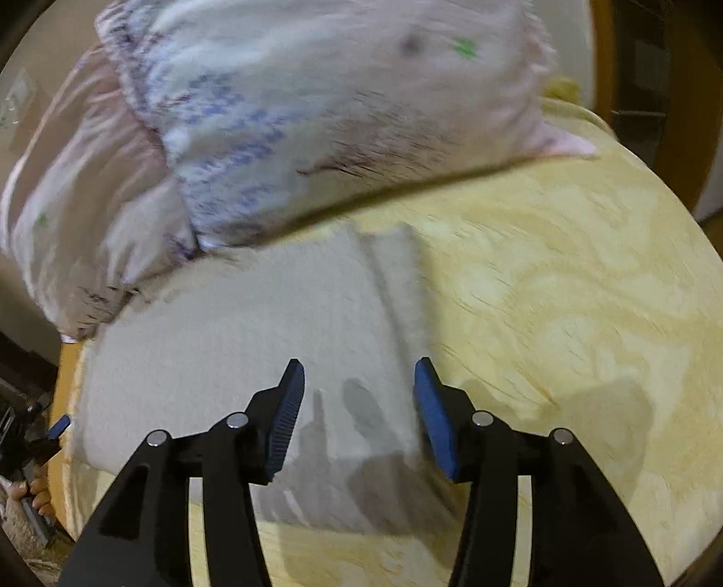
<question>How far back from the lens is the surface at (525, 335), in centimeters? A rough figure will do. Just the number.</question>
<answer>15</answer>
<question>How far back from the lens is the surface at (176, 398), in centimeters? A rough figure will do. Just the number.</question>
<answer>21</answer>
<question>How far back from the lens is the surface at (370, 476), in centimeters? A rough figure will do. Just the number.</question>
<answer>13</answer>
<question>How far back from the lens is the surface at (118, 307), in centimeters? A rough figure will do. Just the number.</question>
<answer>33</answer>
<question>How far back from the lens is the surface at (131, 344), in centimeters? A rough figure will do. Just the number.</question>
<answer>27</answer>
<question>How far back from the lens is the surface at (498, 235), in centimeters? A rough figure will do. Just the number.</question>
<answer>20</answer>
